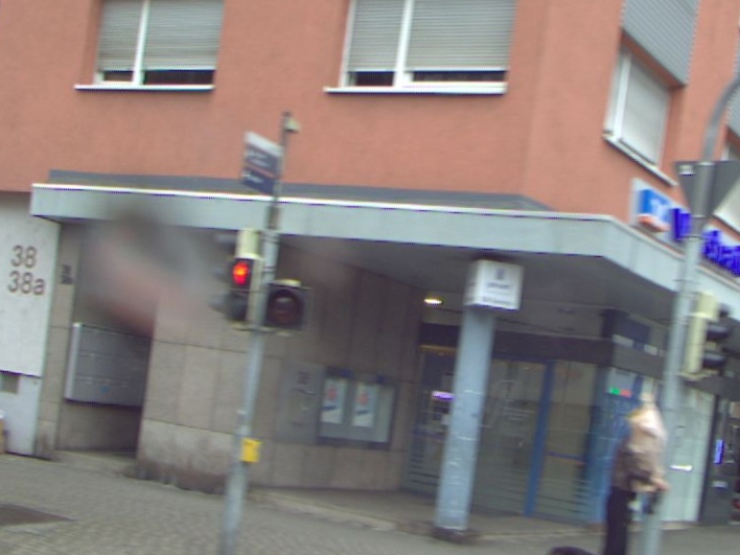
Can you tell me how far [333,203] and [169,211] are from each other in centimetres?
218

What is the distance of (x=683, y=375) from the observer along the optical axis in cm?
1033

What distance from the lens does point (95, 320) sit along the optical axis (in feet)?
48.6

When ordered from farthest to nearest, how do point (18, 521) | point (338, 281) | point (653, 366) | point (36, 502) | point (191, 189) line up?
point (653, 366) → point (338, 281) → point (191, 189) → point (36, 502) → point (18, 521)

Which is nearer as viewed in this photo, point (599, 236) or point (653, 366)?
point (599, 236)

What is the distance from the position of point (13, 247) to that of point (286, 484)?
5251mm

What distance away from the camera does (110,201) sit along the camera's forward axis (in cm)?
1352

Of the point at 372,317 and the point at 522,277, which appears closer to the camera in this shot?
the point at 522,277

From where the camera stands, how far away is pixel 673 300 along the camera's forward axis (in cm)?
1197

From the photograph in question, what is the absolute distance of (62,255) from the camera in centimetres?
1465

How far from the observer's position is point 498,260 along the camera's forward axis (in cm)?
1106

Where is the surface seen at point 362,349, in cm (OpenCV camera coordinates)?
(-11, 99, 1464)

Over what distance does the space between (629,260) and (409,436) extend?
5.65 meters

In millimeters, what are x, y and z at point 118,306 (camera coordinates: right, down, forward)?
(-3687, 429, 15251)

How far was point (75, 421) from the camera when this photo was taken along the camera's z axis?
14.6 meters

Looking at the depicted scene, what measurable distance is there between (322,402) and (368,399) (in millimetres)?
1283

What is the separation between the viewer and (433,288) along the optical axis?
47.6 feet

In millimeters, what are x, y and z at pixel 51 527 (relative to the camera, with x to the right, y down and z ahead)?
(-3173, 2385, 10086)

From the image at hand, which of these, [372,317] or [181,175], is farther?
[372,317]

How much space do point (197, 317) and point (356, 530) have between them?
3495 millimetres

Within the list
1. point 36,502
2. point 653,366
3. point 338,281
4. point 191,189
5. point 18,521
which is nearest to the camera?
point 18,521

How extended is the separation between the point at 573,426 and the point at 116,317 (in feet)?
28.5

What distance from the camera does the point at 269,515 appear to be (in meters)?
12.6
